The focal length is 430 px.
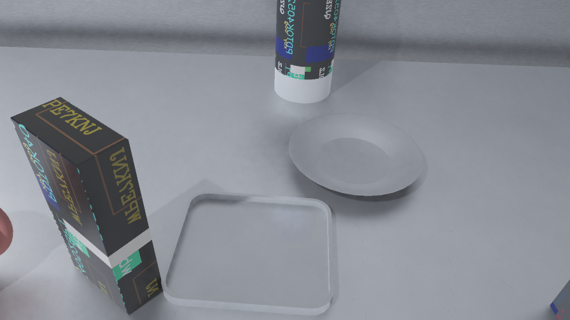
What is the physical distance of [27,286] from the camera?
0.386m

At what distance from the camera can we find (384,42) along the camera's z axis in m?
0.802

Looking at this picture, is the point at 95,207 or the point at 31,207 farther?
the point at 31,207

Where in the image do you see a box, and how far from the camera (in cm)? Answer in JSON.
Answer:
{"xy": [93, 199], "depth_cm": 28.3}

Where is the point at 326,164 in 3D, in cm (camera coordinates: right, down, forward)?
(5.1, 0.5, 53.0)

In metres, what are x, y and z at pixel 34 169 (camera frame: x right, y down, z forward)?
(-0.190, 0.007, 0.326)

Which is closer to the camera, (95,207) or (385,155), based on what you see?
(95,207)

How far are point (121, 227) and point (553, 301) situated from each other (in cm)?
37.7

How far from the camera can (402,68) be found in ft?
2.459

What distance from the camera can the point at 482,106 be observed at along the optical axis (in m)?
0.660

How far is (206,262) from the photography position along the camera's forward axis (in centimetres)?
41.0

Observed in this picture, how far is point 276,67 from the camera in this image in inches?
25.25

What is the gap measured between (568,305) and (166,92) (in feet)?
1.835

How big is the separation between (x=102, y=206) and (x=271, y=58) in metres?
0.520

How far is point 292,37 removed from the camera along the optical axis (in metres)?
0.586

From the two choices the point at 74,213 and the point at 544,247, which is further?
the point at 544,247

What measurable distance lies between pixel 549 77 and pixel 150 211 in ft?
2.282

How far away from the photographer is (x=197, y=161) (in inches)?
20.87
